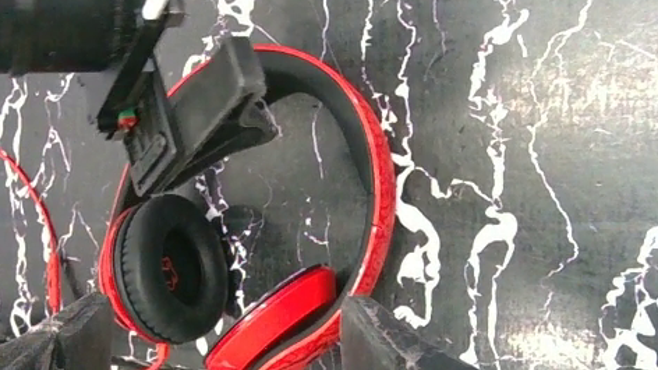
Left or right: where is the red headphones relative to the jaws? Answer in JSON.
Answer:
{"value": "left"}
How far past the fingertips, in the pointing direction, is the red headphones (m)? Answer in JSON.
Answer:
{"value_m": 0.129}
